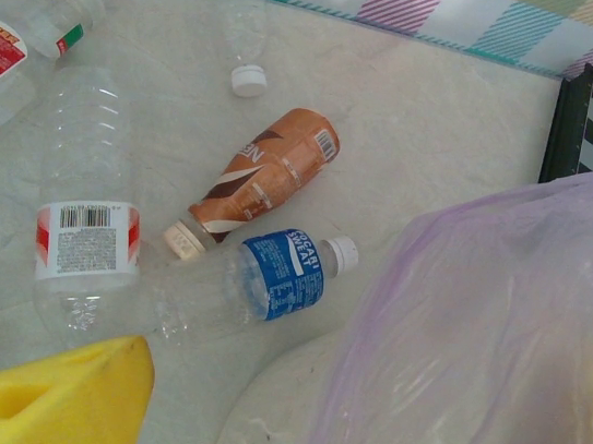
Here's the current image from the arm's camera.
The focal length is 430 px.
1. Tell me how wide the brown bottle at (291, 152) is. Give it in cm. Just the number.
4.9
2. wondering how long the brown bottle at (291, 152) is
Give it in cm. Just the number.
16.2
3. Of the brown bottle at (291, 152) and the red-and-white label at (84, 238), which lies nearer to the camera?
red-and-white label
